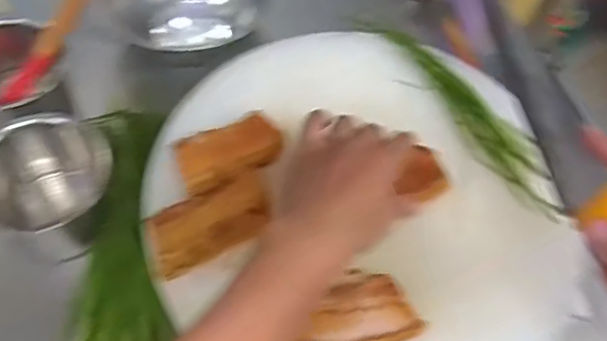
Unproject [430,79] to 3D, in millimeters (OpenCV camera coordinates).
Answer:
(123, -88, 582)

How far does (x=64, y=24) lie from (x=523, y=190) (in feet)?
1.515

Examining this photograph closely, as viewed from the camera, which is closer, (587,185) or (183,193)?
(587,185)

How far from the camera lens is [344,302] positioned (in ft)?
1.493

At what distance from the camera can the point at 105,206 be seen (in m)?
0.563

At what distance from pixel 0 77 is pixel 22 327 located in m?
0.262

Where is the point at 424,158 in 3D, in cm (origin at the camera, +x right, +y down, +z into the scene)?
(10.3, -1.1, 51.5)

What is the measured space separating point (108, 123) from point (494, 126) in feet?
1.320

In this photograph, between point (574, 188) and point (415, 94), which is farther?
point (415, 94)

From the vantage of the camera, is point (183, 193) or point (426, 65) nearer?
point (183, 193)

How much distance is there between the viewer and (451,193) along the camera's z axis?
0.511 metres

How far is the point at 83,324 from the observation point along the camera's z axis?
1.733ft

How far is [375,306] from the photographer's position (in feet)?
1.497

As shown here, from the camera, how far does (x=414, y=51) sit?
0.601m

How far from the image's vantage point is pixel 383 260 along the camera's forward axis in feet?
1.640

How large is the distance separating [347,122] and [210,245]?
0.140 m

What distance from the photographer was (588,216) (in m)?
0.418

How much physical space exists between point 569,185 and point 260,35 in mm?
415

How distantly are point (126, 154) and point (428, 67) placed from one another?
31.4 cm

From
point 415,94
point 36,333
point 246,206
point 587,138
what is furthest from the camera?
point 36,333

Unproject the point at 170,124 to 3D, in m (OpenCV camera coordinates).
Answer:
(-0.116, -0.041, 0.534)

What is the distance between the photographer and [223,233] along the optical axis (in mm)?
463

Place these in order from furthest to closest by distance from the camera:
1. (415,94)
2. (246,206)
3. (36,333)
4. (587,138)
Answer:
(36,333)
(415,94)
(246,206)
(587,138)
